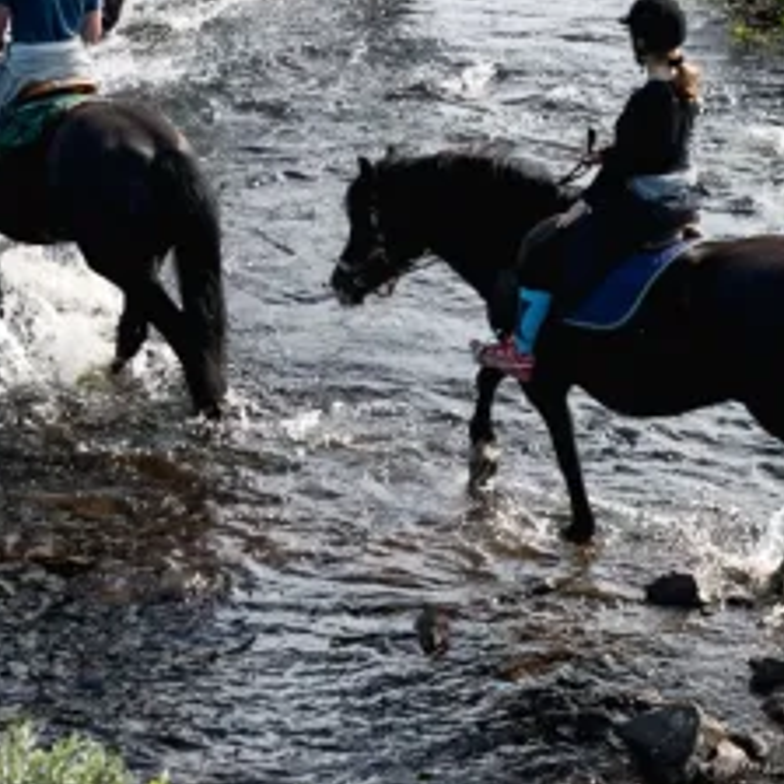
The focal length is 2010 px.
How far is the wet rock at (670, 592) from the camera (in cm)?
928.9
